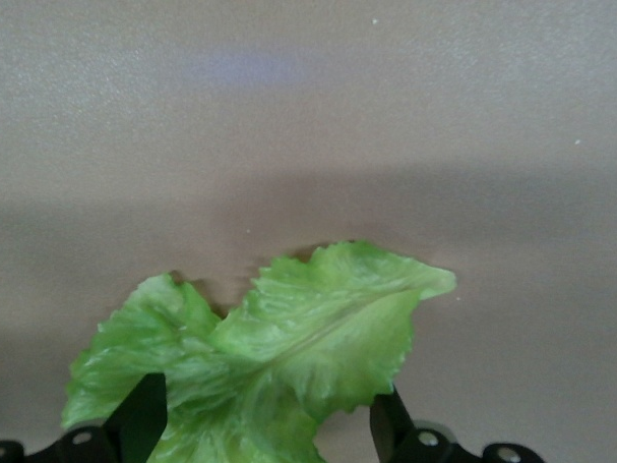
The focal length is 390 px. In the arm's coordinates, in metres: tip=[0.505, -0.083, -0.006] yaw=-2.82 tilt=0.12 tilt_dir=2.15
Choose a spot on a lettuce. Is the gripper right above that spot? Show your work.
Lettuce: at (314, 341)
Spot straight below the gripper: (272, 389)
Gap right in the picture: about 0.017 m
Gap up in the picture: about 0.031 m
Picture right, in the arm's axes = (cos(yaw), sin(yaw)) = (cos(-2.82), sin(-2.82)) = (-0.949, -0.316)
Picture up, in the arm's axes = (-sin(yaw), cos(yaw)) = (0.316, -0.949)
Move = gap right * picture right + gap up * picture up = 0.017 * (-0.949, -0.316) + 0.031 * (0.316, -0.949) = (-0.006, -0.035) m
New position = tip + move = (0.505, -0.083) + (-0.006, -0.035) = (0.499, -0.118) m
Length of the move = sqrt((-0.006)^2 + (-0.035)^2) = 0.036 m
Lined up (within 0.02 m)? 0.036 >= 0.02, so no
